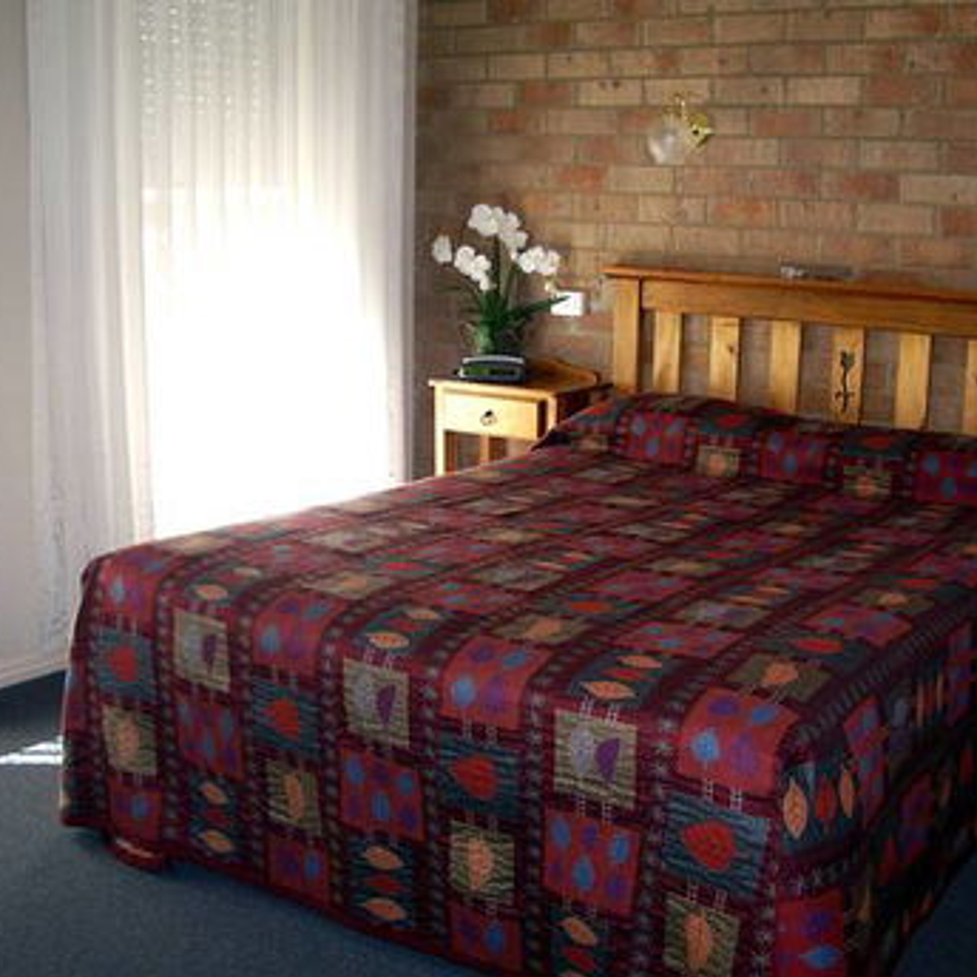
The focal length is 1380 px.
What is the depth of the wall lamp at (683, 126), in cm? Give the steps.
Edges: (699, 109), (655, 163)
True size ≈ 20.5 cm
Size in pixels = √((699 − 655)² + (163 − 109)²) = 70 px
Distance = focal length × true size ÷ size in pixels = 1380 × 20.5 ÷ 70 = 404.1 cm
